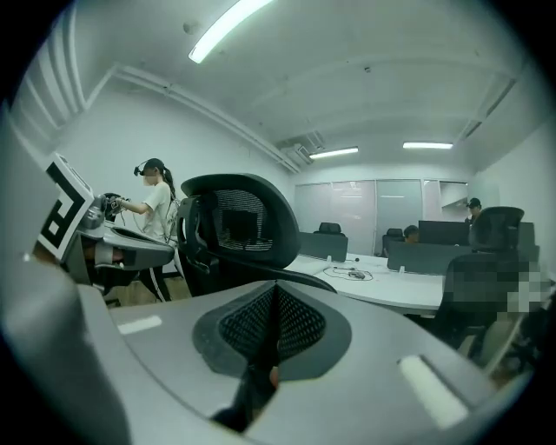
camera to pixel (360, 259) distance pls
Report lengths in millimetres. 1266 mm
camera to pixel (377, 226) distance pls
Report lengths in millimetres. 2662 mm
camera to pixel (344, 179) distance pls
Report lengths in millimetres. 3213 mm
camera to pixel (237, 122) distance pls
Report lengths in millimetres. 2071 mm
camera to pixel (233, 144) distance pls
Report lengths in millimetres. 2563 mm
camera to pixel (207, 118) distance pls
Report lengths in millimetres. 2002 mm
